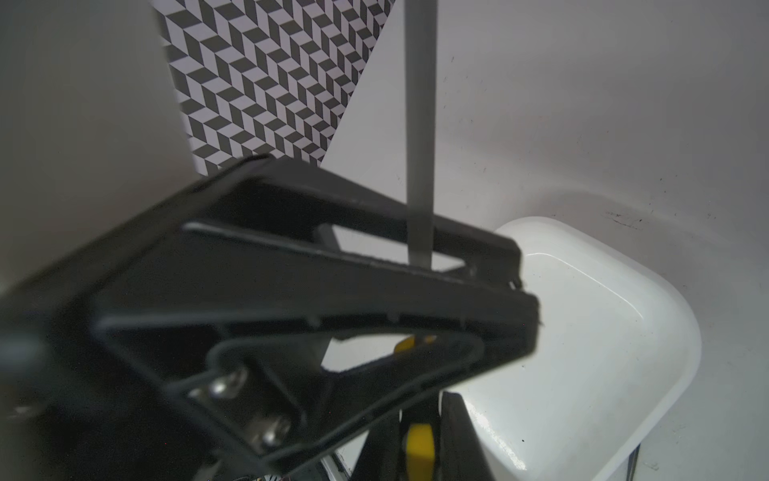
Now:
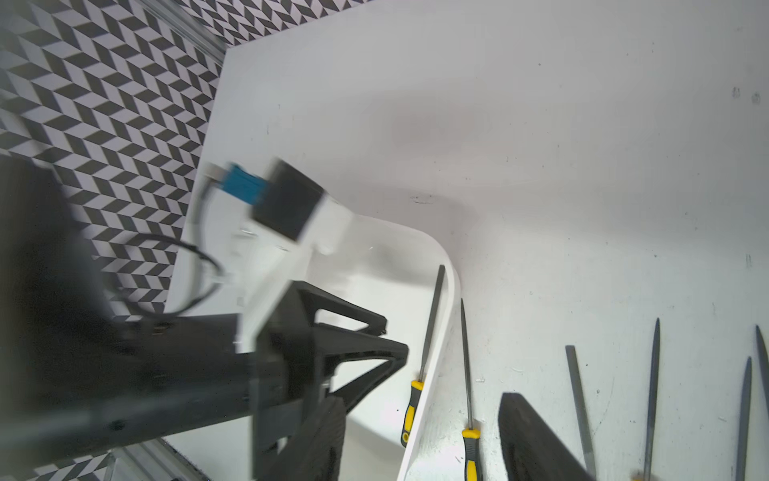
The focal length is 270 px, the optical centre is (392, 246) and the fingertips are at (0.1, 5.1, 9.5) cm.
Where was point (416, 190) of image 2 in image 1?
[622, 206]
